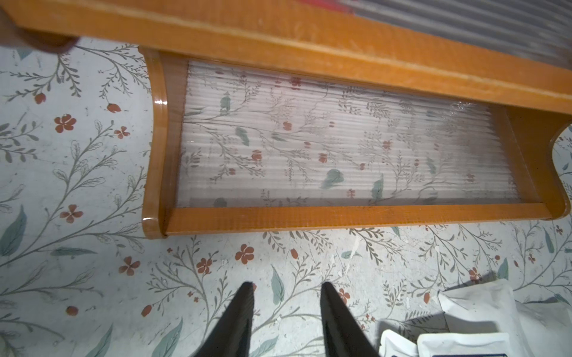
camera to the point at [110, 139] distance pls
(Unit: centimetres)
18.7
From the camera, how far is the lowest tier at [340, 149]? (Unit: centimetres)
24.5
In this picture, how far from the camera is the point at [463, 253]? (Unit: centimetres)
24.9
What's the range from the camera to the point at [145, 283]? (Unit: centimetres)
16.4
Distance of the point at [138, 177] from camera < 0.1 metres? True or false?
False
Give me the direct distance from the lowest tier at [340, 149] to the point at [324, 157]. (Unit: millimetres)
24
